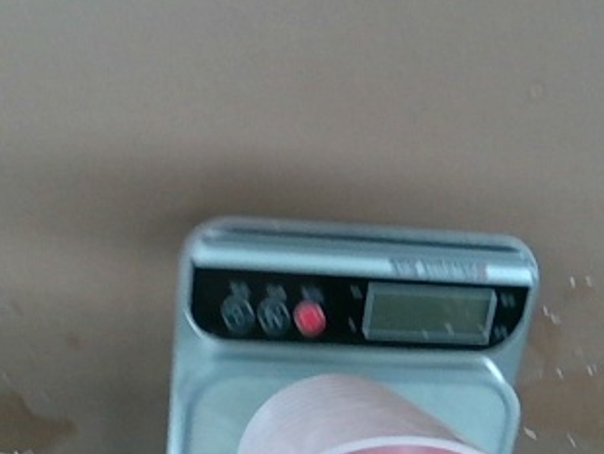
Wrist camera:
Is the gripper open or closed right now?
Can't tell; no gripper is clearly visible.

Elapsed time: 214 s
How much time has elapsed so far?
The elapsed time is 214 seconds.

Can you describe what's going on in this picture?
A silvery digital scale with a dark control panel sits on a brownish surface. A pale pink, rounded object that looks like a cup is at the bottom of the view, in front of the scale's platform. The picture is a bit blurry, and there are a few shiny marks on the surface.

How far from the camera would you say the scale at (412, 306) is (inches)? Roughly is fine. Tell me briefly.
Approximately 12 inches.

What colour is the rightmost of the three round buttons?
The rightmost round button is red.

Depth reading at the point at (429, 172) (inches)? Roughly is fine. Tell me briefly.
13 inches or so.

